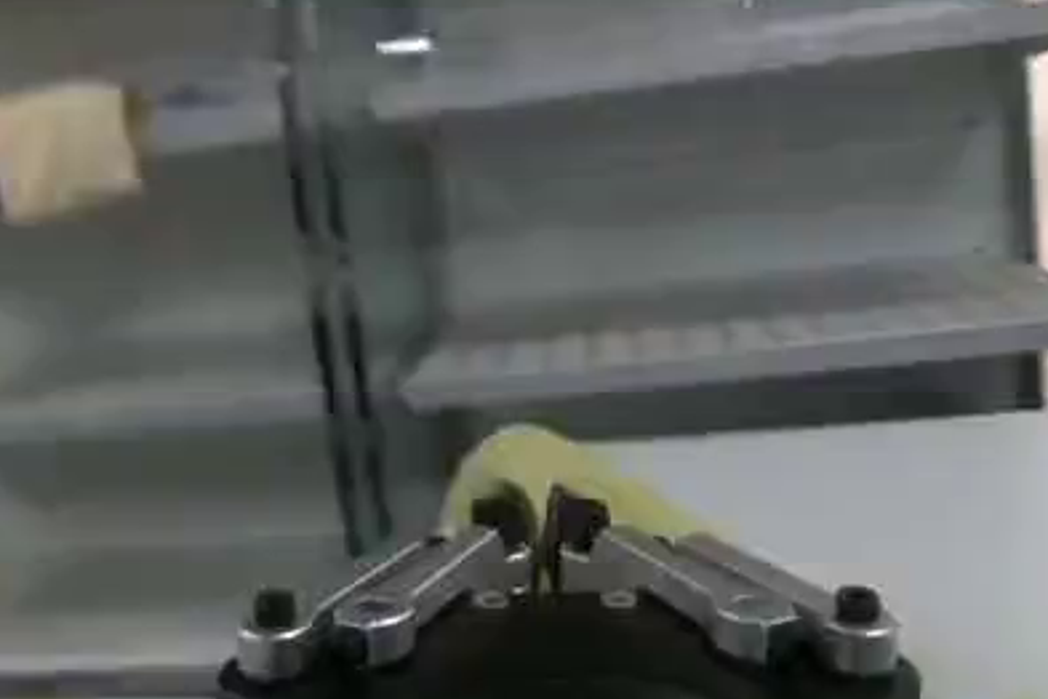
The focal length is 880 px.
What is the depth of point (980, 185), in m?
1.341
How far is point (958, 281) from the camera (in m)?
1.231
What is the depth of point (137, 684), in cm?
117.1
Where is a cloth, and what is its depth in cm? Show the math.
Position in the image: (60, 129)
Edges: (51, 85), (78, 208)
Size in pixels = √((78 - 51)² + (208 - 85)²) = 126 px
Real size ≈ 15.7 cm
Distance = focal length · real size / size in pixels = 880 · 15.7 / 126 = 109.7 cm
